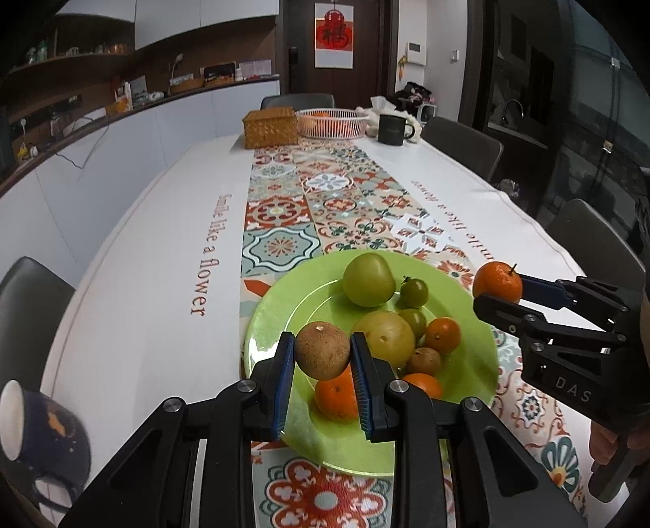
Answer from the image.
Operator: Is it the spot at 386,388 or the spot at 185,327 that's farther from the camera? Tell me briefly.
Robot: It's the spot at 185,327.
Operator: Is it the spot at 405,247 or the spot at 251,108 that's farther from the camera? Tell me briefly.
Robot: It's the spot at 251,108.
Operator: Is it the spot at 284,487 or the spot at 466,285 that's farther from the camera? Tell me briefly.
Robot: It's the spot at 466,285.
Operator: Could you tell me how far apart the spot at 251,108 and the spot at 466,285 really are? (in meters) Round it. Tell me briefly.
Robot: Around 1.72 m.
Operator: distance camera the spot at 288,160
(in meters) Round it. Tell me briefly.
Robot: It's about 0.55 m away.
